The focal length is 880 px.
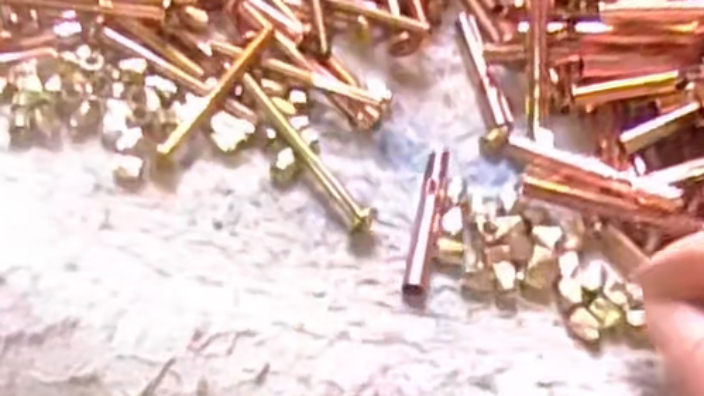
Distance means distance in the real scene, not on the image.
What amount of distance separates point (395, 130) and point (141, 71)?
9.5cm

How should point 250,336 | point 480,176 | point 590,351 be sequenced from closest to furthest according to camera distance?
point 250,336 → point 590,351 → point 480,176

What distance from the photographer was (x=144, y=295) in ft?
0.831

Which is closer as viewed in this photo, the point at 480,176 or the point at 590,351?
the point at 590,351

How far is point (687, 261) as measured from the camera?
257 millimetres

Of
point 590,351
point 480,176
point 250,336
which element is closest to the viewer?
point 250,336

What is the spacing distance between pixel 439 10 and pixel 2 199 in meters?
0.197

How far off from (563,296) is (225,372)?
112mm

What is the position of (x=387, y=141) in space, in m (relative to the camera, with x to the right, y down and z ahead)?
(0.012, -0.020, 0.324)

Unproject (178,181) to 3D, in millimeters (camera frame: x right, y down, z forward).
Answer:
(-58, -6, 289)

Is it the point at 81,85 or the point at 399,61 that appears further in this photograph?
the point at 399,61

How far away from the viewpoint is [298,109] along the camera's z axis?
0.317 m

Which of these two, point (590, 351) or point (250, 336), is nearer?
point (250, 336)

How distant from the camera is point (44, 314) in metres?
0.241

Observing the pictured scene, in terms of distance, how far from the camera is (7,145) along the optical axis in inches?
11.25

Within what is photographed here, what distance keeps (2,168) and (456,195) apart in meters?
0.152

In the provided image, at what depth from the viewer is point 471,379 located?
0.260 meters

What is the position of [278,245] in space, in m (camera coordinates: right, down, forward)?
(-0.024, 0.015, 0.282)

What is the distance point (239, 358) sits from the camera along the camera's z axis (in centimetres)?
24.7

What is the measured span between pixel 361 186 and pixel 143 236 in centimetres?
7.7

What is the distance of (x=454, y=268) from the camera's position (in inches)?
11.36

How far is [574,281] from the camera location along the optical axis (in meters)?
0.292
